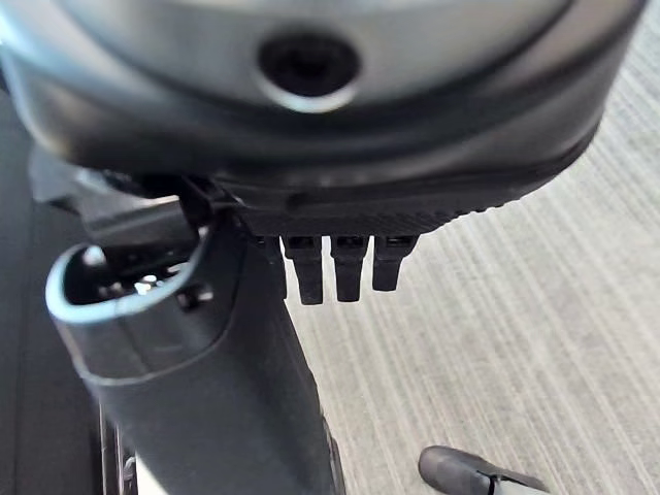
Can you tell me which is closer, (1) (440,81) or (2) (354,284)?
(1) (440,81)

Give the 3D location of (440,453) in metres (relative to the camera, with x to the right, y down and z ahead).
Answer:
(0.178, 0.309, 0.501)

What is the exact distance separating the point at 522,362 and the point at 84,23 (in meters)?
0.648

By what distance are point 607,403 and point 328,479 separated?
59.5cm

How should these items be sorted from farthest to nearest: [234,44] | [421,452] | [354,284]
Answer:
[421,452] → [354,284] → [234,44]

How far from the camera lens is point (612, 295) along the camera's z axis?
0.502 meters

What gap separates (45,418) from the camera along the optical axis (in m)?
0.245

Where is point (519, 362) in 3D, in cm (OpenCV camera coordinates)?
(32.6, 17.6, 53.8)

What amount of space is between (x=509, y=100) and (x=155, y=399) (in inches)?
2.95

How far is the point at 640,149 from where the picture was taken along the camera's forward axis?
0.545 m

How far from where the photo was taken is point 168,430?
0.057m

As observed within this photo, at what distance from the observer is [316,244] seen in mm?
124

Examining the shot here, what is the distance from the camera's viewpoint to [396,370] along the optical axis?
61.2 cm

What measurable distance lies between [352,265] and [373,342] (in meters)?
0.524

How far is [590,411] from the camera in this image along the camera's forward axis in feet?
1.556

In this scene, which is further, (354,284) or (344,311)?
(344,311)

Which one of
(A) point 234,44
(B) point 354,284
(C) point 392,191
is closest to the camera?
(A) point 234,44

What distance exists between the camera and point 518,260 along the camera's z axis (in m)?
0.581

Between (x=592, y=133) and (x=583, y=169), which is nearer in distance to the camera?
(x=592, y=133)

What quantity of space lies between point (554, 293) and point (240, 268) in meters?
0.638

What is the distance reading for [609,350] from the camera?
483mm

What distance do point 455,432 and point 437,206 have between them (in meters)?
0.599

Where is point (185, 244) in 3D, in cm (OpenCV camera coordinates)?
(-2.4, -0.3, 5.2)
